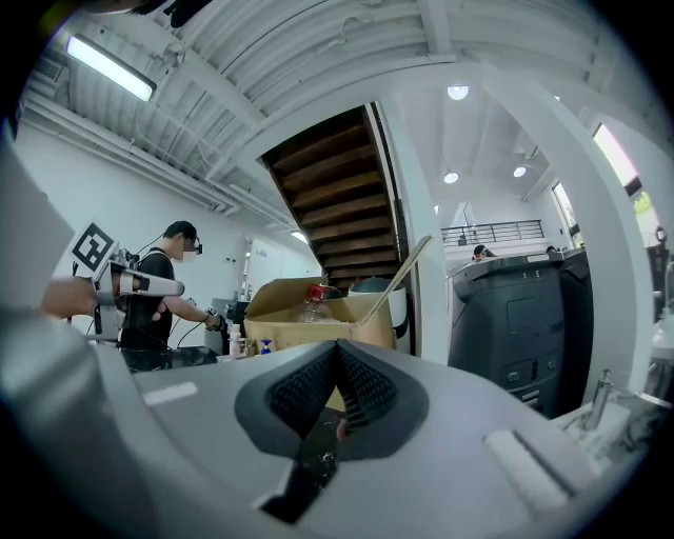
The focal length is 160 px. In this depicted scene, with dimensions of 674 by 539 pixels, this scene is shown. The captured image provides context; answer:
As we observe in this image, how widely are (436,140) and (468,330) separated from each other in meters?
5.02

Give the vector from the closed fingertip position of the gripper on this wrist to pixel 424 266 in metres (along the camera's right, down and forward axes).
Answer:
(0.334, -0.046, 0.453)

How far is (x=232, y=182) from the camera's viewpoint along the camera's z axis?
6.387ft

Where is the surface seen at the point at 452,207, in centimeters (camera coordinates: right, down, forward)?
(456.0, -228.7, 539.1)

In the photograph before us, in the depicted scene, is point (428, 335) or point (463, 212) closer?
point (428, 335)

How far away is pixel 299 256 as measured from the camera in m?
3.92

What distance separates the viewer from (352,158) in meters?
1.41

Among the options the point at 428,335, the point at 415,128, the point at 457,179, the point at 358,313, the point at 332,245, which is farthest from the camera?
the point at 457,179

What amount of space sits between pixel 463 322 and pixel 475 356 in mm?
161

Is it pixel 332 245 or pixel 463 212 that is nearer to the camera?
pixel 332 245

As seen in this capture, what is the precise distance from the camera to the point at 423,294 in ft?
1.77

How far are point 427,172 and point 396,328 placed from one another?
5431 millimetres

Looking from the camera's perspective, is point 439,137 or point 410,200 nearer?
point 410,200

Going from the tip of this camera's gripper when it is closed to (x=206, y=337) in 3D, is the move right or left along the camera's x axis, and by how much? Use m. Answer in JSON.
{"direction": "left", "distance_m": 1.154}

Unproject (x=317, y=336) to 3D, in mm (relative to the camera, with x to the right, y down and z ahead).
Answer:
(-56, 193, 408)

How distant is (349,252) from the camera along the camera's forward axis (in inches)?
91.15

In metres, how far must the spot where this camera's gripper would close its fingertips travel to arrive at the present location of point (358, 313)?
0.86

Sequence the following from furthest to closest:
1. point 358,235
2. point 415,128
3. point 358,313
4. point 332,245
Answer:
point 415,128 → point 332,245 → point 358,235 → point 358,313

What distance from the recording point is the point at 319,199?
6.002ft

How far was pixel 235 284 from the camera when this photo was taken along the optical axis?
7.992 feet

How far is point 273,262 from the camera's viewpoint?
3142mm

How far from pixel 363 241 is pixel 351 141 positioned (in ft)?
4.03

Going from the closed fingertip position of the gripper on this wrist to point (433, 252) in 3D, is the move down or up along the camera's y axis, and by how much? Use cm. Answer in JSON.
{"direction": "up", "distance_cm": 10.2}

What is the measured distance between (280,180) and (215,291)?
6.316 feet

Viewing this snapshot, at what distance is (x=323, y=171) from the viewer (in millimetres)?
1566

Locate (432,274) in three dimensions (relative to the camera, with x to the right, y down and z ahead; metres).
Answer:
(0.350, 0.035, 0.543)

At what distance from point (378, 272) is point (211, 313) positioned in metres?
2.11
